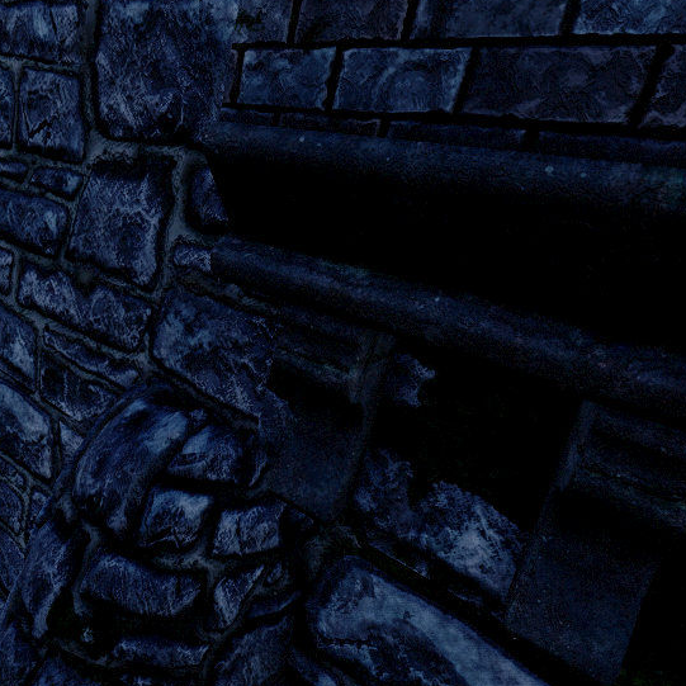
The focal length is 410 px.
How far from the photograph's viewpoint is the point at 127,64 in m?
2.34

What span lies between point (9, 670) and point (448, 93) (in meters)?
2.78

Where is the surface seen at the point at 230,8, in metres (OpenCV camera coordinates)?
(-0.54, -1.61, 1.98)

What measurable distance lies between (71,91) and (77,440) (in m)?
2.27

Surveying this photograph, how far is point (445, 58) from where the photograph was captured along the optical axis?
1.06 meters

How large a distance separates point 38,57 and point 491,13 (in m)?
3.15

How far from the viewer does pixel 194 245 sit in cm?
218

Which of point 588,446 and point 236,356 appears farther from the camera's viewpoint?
point 236,356

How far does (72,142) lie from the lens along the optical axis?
2.62 m

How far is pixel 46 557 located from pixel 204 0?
278 cm

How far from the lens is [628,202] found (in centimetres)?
83

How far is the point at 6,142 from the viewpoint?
2.99 m

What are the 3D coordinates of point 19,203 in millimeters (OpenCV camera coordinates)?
(-2331, -1005, 2956)

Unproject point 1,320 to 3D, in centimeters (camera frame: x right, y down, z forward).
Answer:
(-265, -18, 317)

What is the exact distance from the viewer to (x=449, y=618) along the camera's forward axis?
1.64m

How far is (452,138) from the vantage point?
3.49 ft

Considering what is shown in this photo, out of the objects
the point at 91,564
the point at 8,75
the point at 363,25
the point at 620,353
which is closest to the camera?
the point at 620,353

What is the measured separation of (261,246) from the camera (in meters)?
1.47

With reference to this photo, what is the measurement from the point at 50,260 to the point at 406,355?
8.63 feet

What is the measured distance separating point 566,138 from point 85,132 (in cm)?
279

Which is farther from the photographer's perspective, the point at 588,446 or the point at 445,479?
the point at 445,479

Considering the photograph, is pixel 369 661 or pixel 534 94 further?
pixel 369 661

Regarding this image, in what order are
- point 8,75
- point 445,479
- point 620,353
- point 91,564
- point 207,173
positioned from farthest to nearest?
point 8,75
point 207,173
point 91,564
point 445,479
point 620,353
